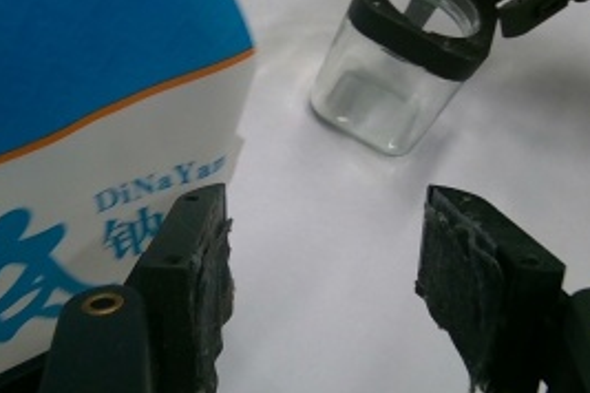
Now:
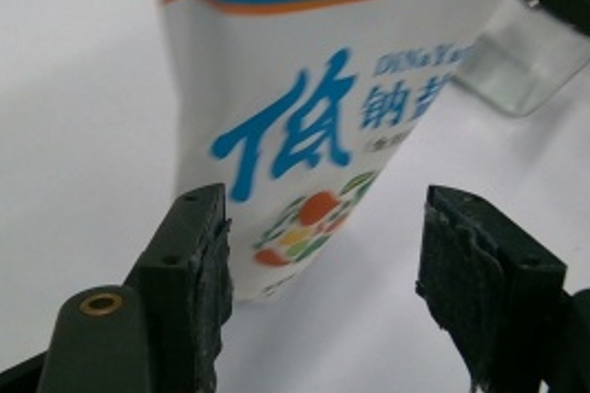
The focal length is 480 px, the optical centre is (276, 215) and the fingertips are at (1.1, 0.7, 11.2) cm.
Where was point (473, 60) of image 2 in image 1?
[350, 98]
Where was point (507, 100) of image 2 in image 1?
[386, 138]
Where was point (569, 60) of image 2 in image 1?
[434, 97]
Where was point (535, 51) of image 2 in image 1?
[414, 82]
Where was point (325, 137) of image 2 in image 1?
[51, 291]
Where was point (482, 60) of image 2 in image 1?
[359, 98]
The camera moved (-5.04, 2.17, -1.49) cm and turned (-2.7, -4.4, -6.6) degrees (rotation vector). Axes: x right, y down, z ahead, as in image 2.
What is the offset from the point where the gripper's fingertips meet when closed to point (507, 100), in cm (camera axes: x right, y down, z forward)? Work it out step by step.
Same point in image 1: (386, 138)
Lens distortion: small
Without the rotation = (386, 138) rotated by (2.7, 4.4, 6.6) degrees = (436, 128)
Shift in x = 436 - 507 = -71 px
Pixels from centre = 436 - 276 = 160 px
Depth = (focal length * move right - pixels from centre * move ahead) / shift = (480 * (-5.04) - 160 * (-1.49)) / (-71) = (-2419.2 - (-238.4)) / (-71) = -2180.8 / (-71) = 30.7 cm
Right of the camera = (x - centre x) * depth / focal length = (507 - 276) * 30.7 / 480 = 14.8 cm
Down from the camera = (y - centre y) * depth / focal length = (100 - 215) * 30.7 / 480 = -7.4 cm
From the fingertips = (right, down, depth) - fingertips = (14.8, -7.4, 30.7) - (1.1, 0.7, 11.2) = (13.7, -8.1, 19.5) cm
Is that point where the fingertips would close? no
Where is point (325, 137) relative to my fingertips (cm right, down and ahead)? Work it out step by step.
Same point in image 1: (51, 291)
Lens distortion: small
Without the rotation = (51, 291) rotated by (2.7, 4.4, 6.6) degrees = (90, 243)
Shift in x = 90 - 325 = -235 px
Pixels from centre = 90 - 276 = -186 px
Depth = (focal length * move right - pixels from centre * move ahead) / shift = (480 * (-5.04) - (-186) * (-1.49)) / (-235) = (-2419.2 - 277.14) / (-235) = -2696.34 / (-235) = 11.5 cm
Right of the camera = (x - centre x) * depth / focal length = (325 - 276) * 11.5 / 480 = 1.2 cm
Down from the camera = (y - centre y) * depth / focal length = (137 - 215) * 11.5 / 480 = -1.9 cm
From the fingertips = (right, down, depth) - fingertips = (1.2, -1.9, 11.5) - (1.1, 0.7, 11.2) = (0.1, -2.6, 0.3) cm
Is that point where the fingertips would close? no
